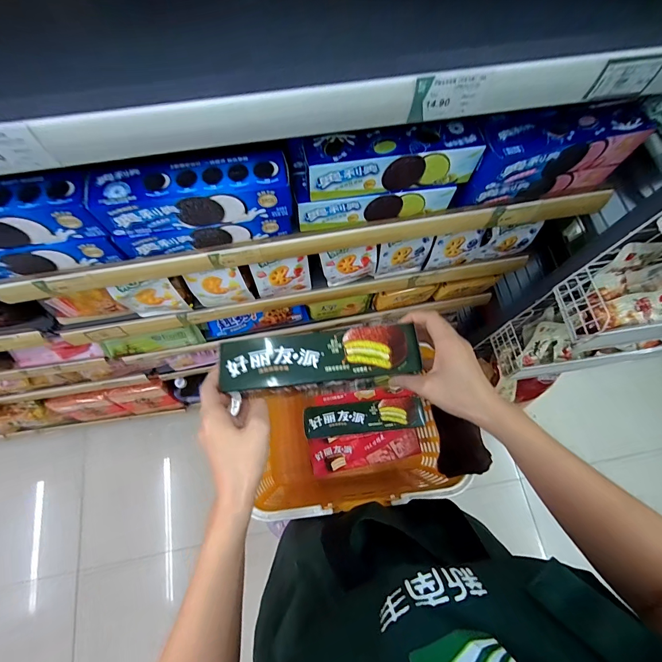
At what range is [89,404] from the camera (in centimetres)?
102.4

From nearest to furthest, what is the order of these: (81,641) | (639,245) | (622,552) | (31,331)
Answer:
1. (622,552)
2. (639,245)
3. (31,331)
4. (81,641)

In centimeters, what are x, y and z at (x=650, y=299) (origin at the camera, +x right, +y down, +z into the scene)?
(46.9, -4.7, 49.3)

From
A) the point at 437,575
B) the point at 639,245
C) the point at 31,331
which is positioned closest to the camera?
the point at 437,575

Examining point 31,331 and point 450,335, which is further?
point 31,331

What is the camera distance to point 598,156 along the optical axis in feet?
1.38

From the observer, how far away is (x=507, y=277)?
787 millimetres

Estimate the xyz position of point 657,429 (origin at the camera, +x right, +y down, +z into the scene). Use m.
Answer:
(1.386, 0.418, 1.425)

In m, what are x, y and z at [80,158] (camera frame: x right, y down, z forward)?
(-0.219, -0.151, 0.292)

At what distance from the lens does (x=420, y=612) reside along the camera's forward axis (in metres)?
0.20

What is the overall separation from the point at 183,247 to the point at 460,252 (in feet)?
1.50

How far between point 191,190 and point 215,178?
29 millimetres

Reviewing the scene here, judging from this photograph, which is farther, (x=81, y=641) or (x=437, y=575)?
(x=81, y=641)

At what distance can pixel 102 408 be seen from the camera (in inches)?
41.29

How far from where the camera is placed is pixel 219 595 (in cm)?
27.3

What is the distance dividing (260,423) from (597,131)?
506mm

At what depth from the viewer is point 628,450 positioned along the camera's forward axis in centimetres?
148.9

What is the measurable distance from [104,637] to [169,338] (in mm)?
1094

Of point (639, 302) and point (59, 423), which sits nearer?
point (639, 302)

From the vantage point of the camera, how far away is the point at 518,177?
0.42 metres

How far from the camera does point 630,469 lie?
1490 millimetres

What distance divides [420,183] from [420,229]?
0.350 ft

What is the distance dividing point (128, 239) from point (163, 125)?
0.473 feet
